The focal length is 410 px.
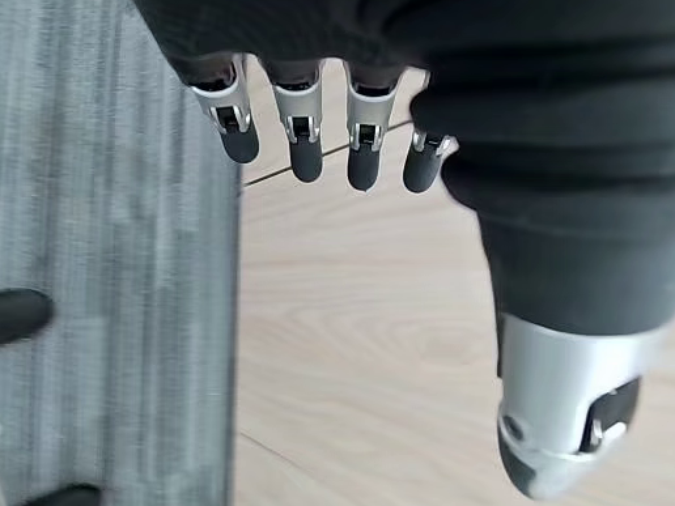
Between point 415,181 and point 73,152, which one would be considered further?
point 73,152

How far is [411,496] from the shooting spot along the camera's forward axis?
0.394 metres

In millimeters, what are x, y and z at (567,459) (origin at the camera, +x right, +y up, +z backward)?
(45, -41, -78)

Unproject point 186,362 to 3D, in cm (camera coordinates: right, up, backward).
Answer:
(-25.1, -18.2, -66.7)

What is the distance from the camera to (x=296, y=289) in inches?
22.74

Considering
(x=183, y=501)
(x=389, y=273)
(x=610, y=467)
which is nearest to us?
(x=610, y=467)

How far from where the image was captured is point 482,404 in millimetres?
350

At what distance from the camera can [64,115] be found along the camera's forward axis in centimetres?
58.3

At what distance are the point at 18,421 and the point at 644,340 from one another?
2.236ft

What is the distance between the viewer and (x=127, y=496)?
59.6cm

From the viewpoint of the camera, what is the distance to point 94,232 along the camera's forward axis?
59.5 cm

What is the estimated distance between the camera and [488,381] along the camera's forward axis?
1.142 ft

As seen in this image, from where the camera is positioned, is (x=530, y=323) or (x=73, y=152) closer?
(x=530, y=323)

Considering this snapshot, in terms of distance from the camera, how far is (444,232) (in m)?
0.394

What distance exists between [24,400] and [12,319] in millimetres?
111

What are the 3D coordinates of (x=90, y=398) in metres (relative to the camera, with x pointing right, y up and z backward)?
(-0.355, -0.209, -0.576)

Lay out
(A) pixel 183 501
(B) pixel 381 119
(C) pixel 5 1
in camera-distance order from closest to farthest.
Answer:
(B) pixel 381 119, (C) pixel 5 1, (A) pixel 183 501

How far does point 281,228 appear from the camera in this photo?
617mm

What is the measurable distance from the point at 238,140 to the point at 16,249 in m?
0.535

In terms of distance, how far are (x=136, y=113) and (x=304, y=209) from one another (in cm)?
30.7

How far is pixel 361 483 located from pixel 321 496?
0.092 m

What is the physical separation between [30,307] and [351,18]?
2.047ft

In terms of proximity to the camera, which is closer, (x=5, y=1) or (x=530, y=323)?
(x=530, y=323)
